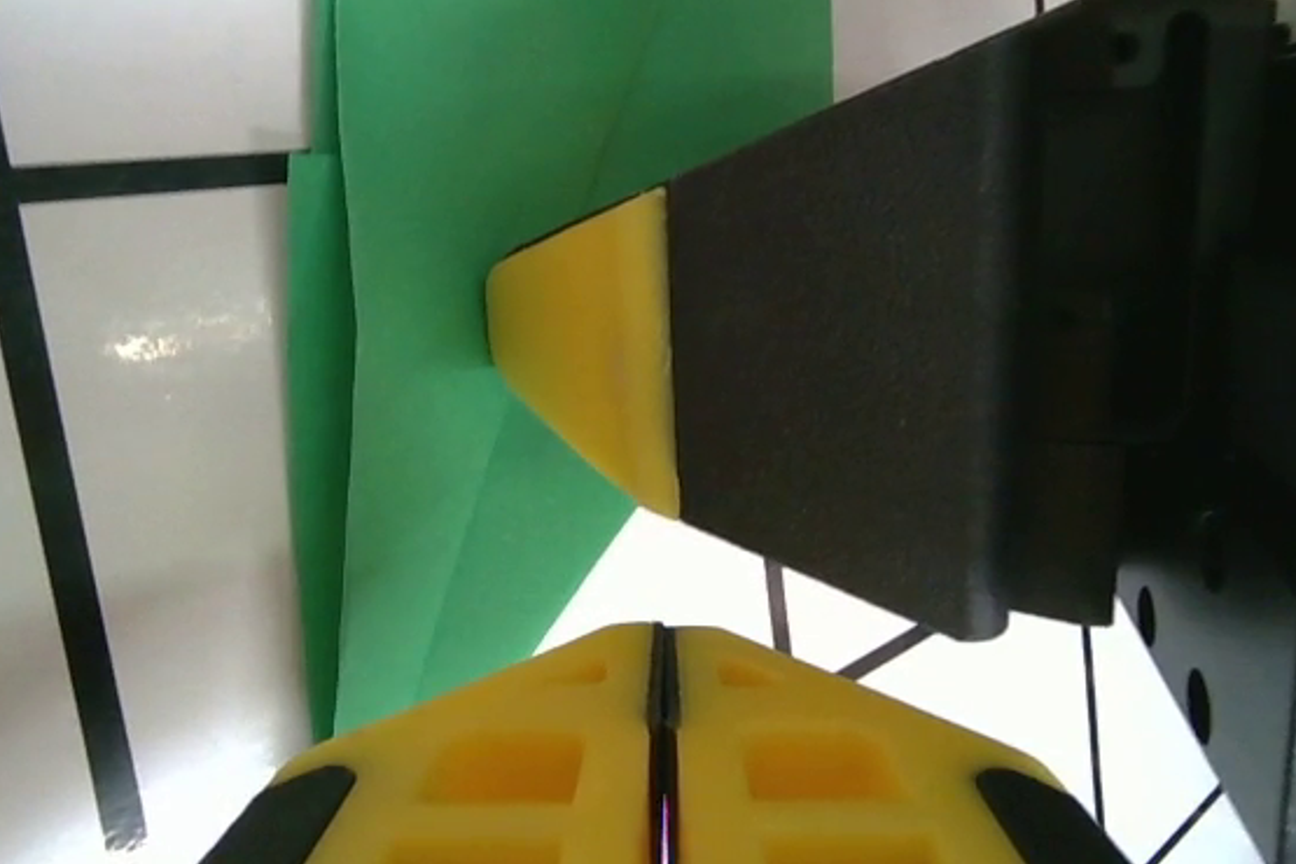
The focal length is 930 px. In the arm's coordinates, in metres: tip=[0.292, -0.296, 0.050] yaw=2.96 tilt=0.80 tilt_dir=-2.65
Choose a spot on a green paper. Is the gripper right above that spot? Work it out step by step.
Green paper: at (580, 1)
Where the gripper would land: (478, 585)
Gap right in the picture ≈ 0.016 m
Gap up in the picture ≈ 0.082 m
Picture right, in the arm's axes = (cos(yaw), sin(yaw)) = (cos(2.96), sin(2.96)) = (-0.984, 0.181)
Picture up, in the arm's axes = (-sin(yaw), cos(yaw)) = (-0.181, -0.984)
Move = gap right × picture right + gap up × picture up = 0.016 × (-0.984, 0.181) + 0.082 × (-0.181, -0.984) = (-0.031, -0.078) m
New position = tip + move = (0.292, -0.296) + (-0.031, -0.078) = (0.261, -0.374) m
Length of the move = √((-0.031)² + (-0.078)²) = 0.084 m
Lined up (within 0.02 m)? 0.084 ≥ 0.02, so no
